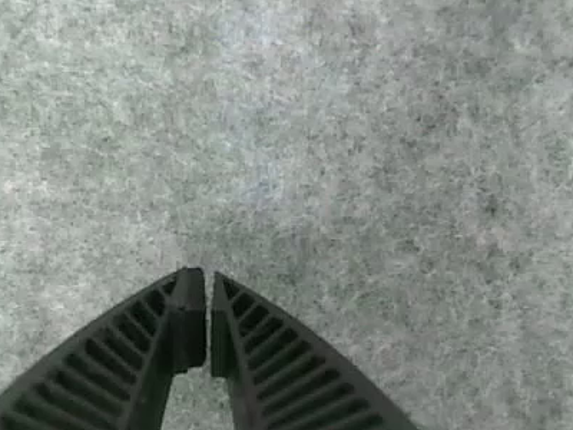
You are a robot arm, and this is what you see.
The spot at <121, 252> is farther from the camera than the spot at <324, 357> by 0.06 m.
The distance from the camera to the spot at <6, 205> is 0.16 m.
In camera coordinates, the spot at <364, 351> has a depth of 0.17 m.
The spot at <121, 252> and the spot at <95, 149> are 0.03 m apart.
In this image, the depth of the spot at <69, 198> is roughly 0.16 m.
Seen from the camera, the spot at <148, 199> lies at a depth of 0.16 m.
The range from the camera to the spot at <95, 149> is 0.16 m.
